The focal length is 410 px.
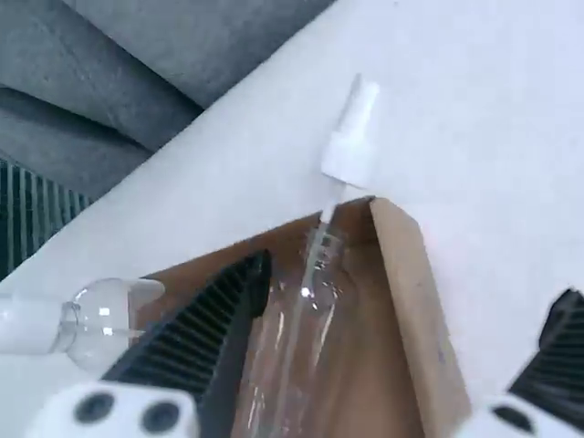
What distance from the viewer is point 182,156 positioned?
349mm

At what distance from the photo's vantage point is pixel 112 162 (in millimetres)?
445

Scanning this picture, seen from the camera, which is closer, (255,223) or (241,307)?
(241,307)

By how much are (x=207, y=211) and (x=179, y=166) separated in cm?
6.2

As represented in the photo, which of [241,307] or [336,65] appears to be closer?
[241,307]

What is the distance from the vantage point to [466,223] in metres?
0.207

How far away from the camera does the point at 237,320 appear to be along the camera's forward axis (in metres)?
0.110

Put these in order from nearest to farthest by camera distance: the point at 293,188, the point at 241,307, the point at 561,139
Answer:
the point at 241,307
the point at 561,139
the point at 293,188

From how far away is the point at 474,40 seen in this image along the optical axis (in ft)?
0.748

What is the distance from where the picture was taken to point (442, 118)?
0.745 feet

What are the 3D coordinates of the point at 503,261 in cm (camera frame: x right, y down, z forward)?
(9.5, 2.0, 19.2)

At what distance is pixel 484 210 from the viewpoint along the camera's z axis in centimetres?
20.4

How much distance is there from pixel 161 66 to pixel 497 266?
0.296 m

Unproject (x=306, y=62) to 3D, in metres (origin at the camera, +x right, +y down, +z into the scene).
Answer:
(0.005, -0.111, 0.293)

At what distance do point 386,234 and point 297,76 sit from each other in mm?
177

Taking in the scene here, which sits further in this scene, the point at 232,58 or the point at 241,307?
the point at 232,58

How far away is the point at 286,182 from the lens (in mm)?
276

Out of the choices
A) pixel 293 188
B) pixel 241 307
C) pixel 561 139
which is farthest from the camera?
pixel 293 188

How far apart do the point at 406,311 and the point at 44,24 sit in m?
0.317

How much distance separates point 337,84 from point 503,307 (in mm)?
169

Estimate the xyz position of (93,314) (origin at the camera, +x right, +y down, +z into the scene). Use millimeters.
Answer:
(-98, 45, 197)

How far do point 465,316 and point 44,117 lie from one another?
39.7 cm

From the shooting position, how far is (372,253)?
227mm
